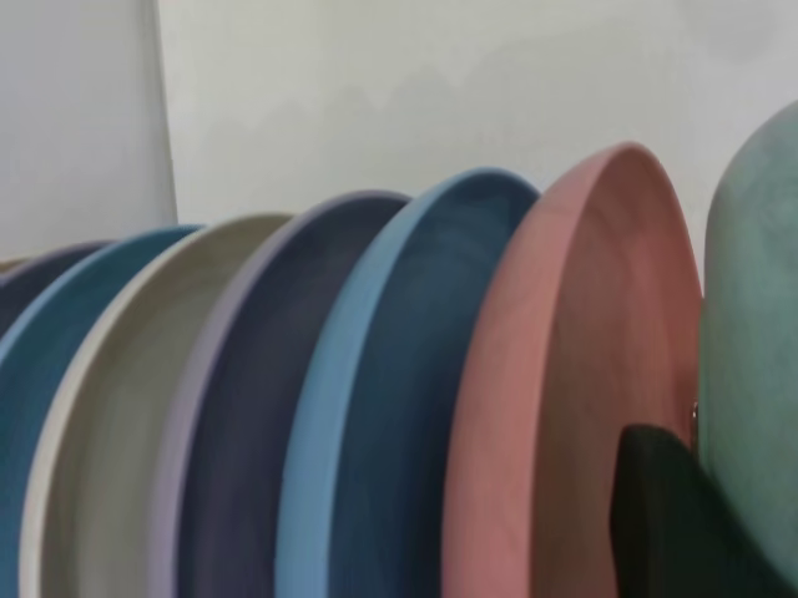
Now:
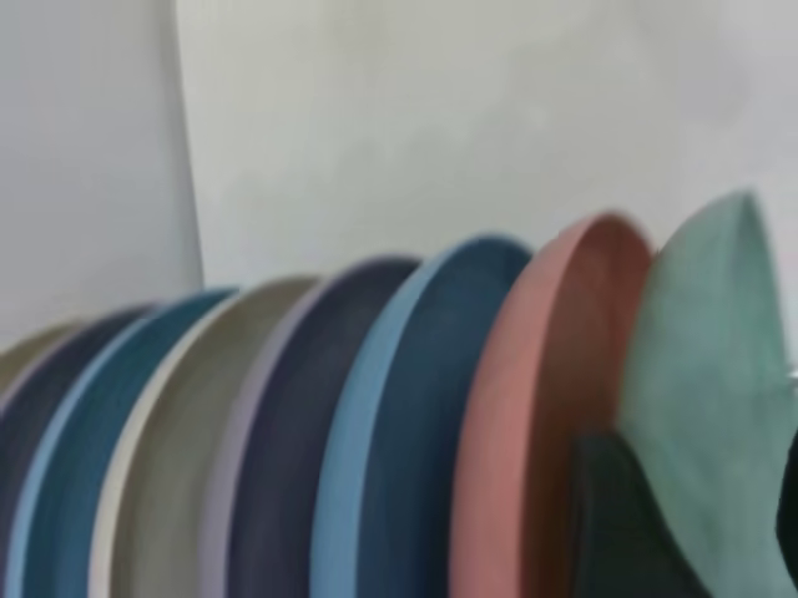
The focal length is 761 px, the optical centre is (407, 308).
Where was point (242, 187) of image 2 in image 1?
[226, 125]
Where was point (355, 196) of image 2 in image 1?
[348, 137]
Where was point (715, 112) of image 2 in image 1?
[746, 50]
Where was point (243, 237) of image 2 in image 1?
[226, 179]
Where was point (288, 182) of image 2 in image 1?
[276, 121]
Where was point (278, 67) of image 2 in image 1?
out of view
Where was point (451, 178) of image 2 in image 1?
[453, 119]
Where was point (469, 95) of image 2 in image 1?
[475, 27]
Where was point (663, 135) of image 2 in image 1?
[688, 74]
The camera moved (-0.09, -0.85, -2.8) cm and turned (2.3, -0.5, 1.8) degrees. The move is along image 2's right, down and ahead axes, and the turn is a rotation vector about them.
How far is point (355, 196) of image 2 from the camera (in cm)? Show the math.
Match in image 1: (348, 137)
Lens distortion: small
Corrected for the turn = (348, 137) rotated by (-2.3, 0.5, -1.8) degrees = (350, 171)
Shift in y = 171 - 196 = -25 px
Pixels from centre = 171 - 308 = -137 px
Depth = (focal length * move down - pixels from centre * move ahead) / shift = (761 * (-0.85) - (-137) * (-2.8)) / (-25) = (-646.85 - 383.6) / (-25) = -1030.45 / (-25) = 41.2 cm
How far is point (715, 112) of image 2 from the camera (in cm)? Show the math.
Match in image 1: (746, 50)
Lens distortion: small
Corrected for the turn = (746, 50) rotated by (-2.3, 0.5, -1.8) degrees = (742, 72)
Shift in y = 72 - 112 = -40 px
Pixels from centre = 72 - 308 = -236 px
Depth = (focal length * move down - pixels from centre * move ahead) / shift = (761 * (-0.85) - (-236) * (-2.8)) / (-40) = (-646.85 - 660.8) / (-40) = -1307.65 / (-40) = 32.7 cm
